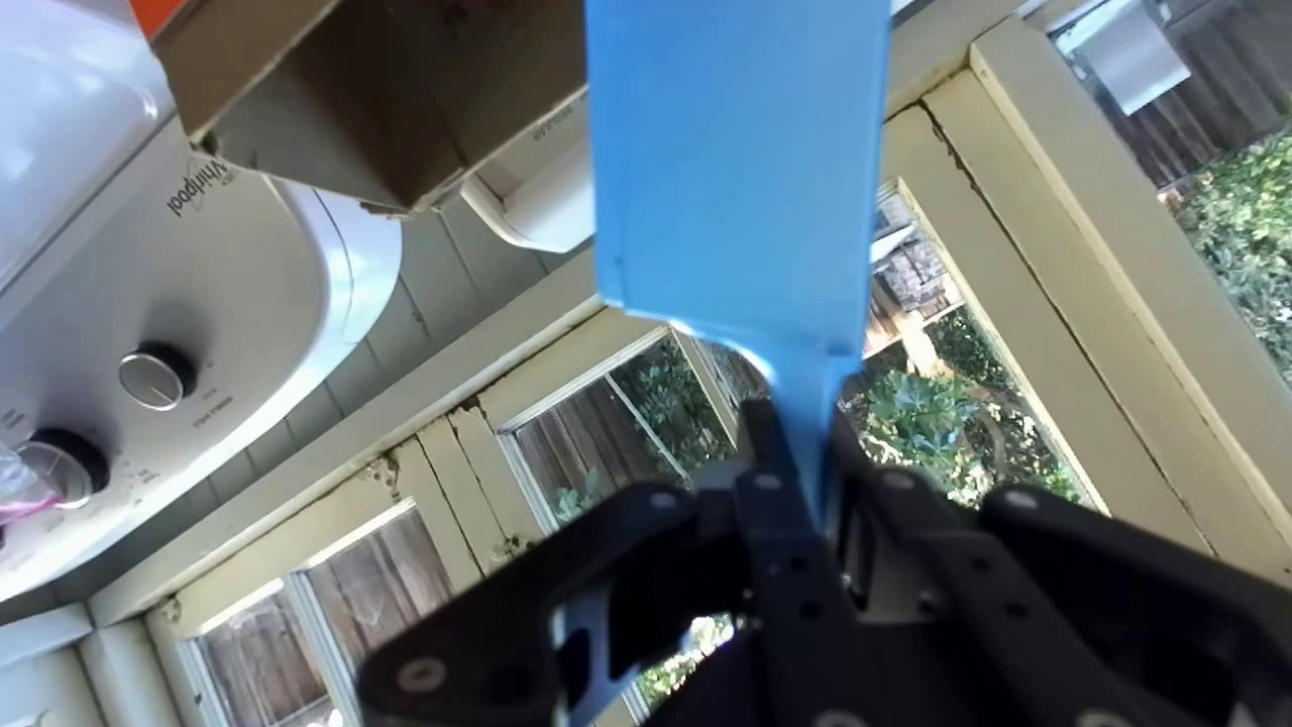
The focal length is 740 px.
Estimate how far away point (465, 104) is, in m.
0.298
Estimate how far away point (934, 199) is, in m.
0.643
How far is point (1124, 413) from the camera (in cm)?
59.5
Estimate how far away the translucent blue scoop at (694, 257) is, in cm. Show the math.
Actual span ≈ 5.4 cm
Opposite edges: (597, 257), (868, 257)
Apparent span = 868 - 597 = 271 px
Depth = focal length × actual span / apparent span = 740 × 5.4 / 271 = 14.7 cm
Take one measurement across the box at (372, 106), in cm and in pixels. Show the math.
Actual span ≈ 12.8 cm
Opposite edges: (177, 106), (560, 106)
Apparent span = 560 - 177 = 383 px
